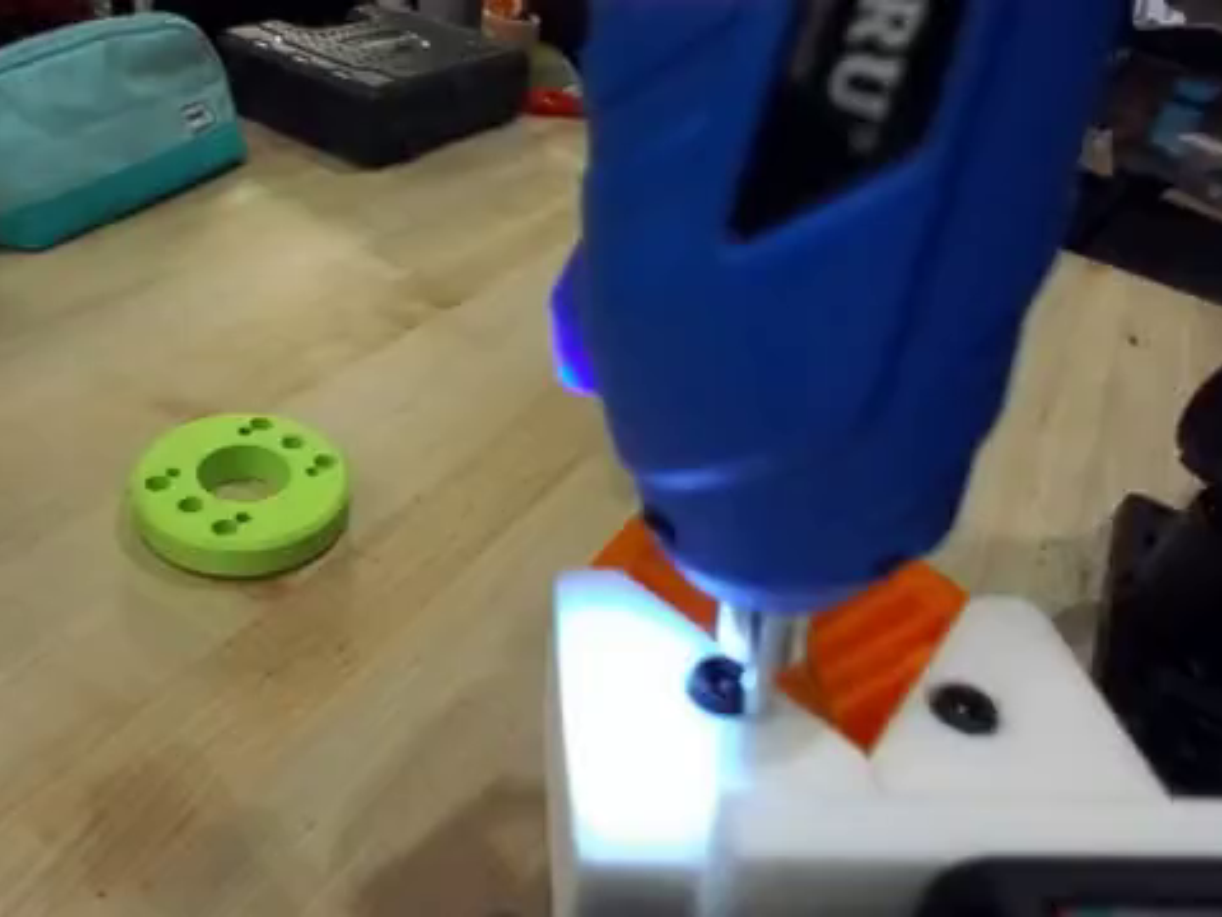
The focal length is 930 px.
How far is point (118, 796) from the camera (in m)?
0.29
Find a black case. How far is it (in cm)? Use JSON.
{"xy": [388, 85], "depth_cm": 69.0}
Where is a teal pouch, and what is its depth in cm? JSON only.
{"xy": [72, 126], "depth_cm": 54.7}
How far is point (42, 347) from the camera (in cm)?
46.9
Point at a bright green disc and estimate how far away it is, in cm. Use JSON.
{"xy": [235, 487], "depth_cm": 40.9}
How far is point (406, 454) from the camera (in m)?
0.45
